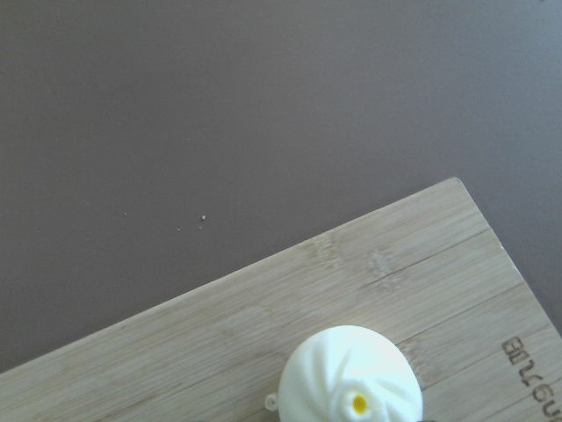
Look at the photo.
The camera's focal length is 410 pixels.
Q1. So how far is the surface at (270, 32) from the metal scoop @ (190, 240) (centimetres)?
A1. Metal scoop not found.

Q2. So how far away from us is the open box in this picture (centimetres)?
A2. Not in frame.

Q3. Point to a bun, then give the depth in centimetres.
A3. (351, 380), 15.7 centimetres

